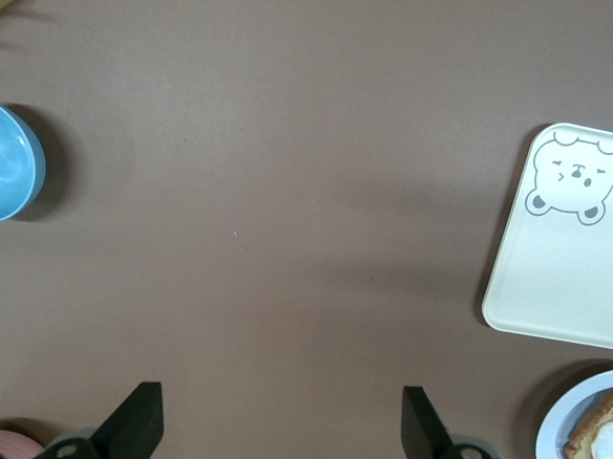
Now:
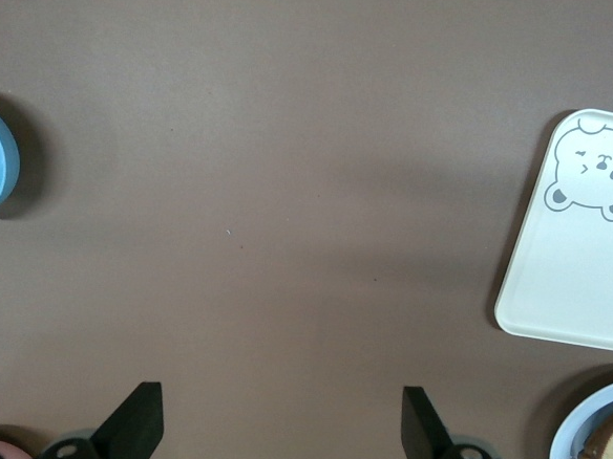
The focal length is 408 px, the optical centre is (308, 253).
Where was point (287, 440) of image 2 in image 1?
[287, 433]
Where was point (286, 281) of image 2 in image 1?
[288, 280]
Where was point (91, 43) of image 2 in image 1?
[114, 62]
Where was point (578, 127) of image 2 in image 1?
[554, 139]
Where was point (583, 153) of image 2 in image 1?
[559, 163]
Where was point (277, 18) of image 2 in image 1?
[282, 40]
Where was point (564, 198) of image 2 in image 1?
[543, 203]
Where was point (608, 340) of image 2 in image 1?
[588, 336]
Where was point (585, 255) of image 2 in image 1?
[564, 256]
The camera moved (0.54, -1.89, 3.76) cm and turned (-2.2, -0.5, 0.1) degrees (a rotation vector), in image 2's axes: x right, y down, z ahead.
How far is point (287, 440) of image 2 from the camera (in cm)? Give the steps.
In image 1: (287, 433)
Lens distortion: small
With the camera's turn undone = (287, 433) rotated by (2.2, 0.5, -0.1) degrees = (291, 415)
Disparity in y = 415 − 440 = -25 px
Pixels from centre = 415 − 253 = 162 px
Depth = (focal length × move down − pixels from centre × move ahead) / disparity = (408 × (-1.89) − 162 × 3.76) / (-25) = (-771.12 − 609.12) / (-25) = -1380.24 / (-25) = 55.2 cm
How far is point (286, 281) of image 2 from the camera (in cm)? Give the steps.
In image 1: (288, 280)
Lens distortion: small
With the camera's turn undone = (288, 280) rotated by (2.2, 0.5, -0.1) degrees = (292, 264)
Disparity in y = 264 − 281 = -17 px
Pixels from centre = 264 − 253 = 11 px
Depth = (focal length × move down − pixels from centre × move ahead) / disparity = (408 × (-1.89) − 11 × 3.76) / (-17) = (-771.12 − 41.36) / (-17) = -812.48 / (-17) = 47.8 cm
